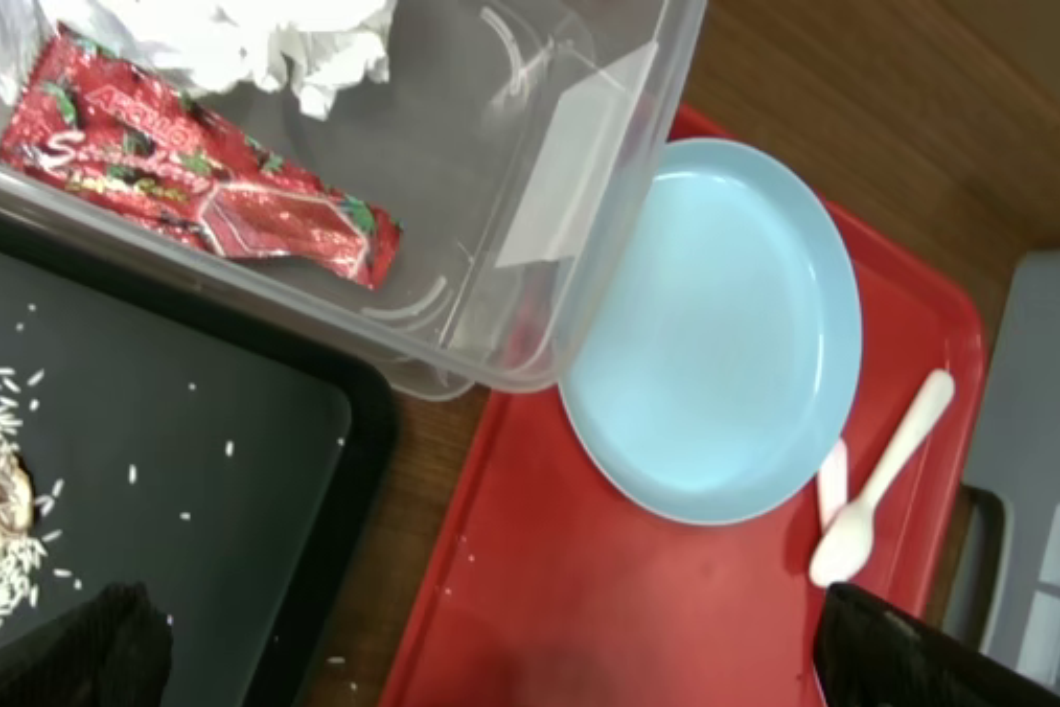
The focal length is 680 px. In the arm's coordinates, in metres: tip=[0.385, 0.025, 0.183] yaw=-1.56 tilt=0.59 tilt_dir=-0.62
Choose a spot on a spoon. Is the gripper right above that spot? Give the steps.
Spoon: at (841, 553)
Going straight down, the gripper lands at: (316, 466)
Gap right in the image ≈ 0.274 m
Gap up in the image ≈ -0.056 m
Image right, in the arm's axes = (cos(yaw), sin(yaw)) = (cos(-1.56), sin(-1.56)) = (0.011, -1.000)
Image up, in the arm's axes = (-sin(yaw), cos(yaw)) = (1.000, 0.011)
Move = gap right * image right + gap up * image up = 0.274 * (0.011, -1.000) + (-0.056) * (1.000, 0.011) = (-0.053, -0.275) m
Target = tip + move = (0.385, 0.025) + (-0.053, -0.275) = (0.332, -0.250) m
Length of the move = sqrt((-0.053)^2 + (-0.275)^2) = 0.280 m
Lined up (within 0.02 m)? 0.280 >= 0.02, so no
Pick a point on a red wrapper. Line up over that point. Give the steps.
Red wrapper: at (107, 137)
Going straight down, the gripper lands at: (316, 466)
Gap right in the image ≈ -0.075 m
Gap up in the image ≈ 0.119 m
Image right, in the arm's axes = (cos(yaw), sin(yaw)) = (cos(-1.56), sin(-1.56)) = (0.011, -1.000)
Image up, in the arm's axes = (-sin(yaw), cos(yaw)) = (1.000, 0.011)
Move = gap right * image right + gap up * image up = -0.075 * (0.011, -1.000) + 0.119 * (1.000, 0.011) = (0.118, 0.076) m
Target = tip + move = (0.385, 0.025) + (0.118, 0.076) = (0.503, 0.101) m
Length of the move = sqrt(0.118^2 + 0.076^2) = 0.140 m
Lined up before moving (within 0.02 m)? 0.140 >= 0.02, so no
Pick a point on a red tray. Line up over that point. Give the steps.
Red tray: at (613, 624)
Going straight down, the gripper lands at: (316, 466)
Gap right in the image ≈ 0.141 m
Gap up in the image ≈ -0.082 m
Image right, in the arm's axes = (cos(yaw), sin(yaw)) = (cos(-1.56), sin(-1.56)) = (0.011, -1.000)
Image up, in the arm's axes = (-sin(yaw), cos(yaw)) = (1.000, 0.011)
Move = gap right * image right + gap up * image up = 0.141 * (0.011, -1.000) + (-0.082) * (1.000, 0.011) = (-0.080, -0.142) m
Target = tip + move = (0.385, 0.025) + (-0.080, -0.142) = (0.305, -0.117) m
Length of the move = sqrt((-0.080)^2 + (-0.142)^2) = 0.163 m
Lined up before moving (within 0.02 m)? 0.163 >= 0.02, so no
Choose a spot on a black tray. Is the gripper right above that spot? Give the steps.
Black tray: at (126, 337)
Going straight down, the gripper lands at: (316, 466)
Gap right in the image ≈ -0.068 m
Gap up in the image ≈ 0.050 m
Image right, in the arm's axes = (cos(yaw), sin(yaw)) = (cos(-1.56), sin(-1.56)) = (0.011, -1.000)
Image up, in the arm's axes = (-sin(yaw), cos(yaw)) = (1.000, 0.011)
Move = gap right * image right + gap up * image up = -0.068 * (0.011, -1.000) + 0.050 * (1.000, 0.011) = (0.049, 0.069) m
Target = tip + move = (0.385, 0.025) + (0.049, 0.069) = (0.434, 0.094) m
Length of the move = sqrt(0.049^2 + 0.069^2) = 0.085 m
Lined up (within 0.02 m)? 0.085 >= 0.02, so no
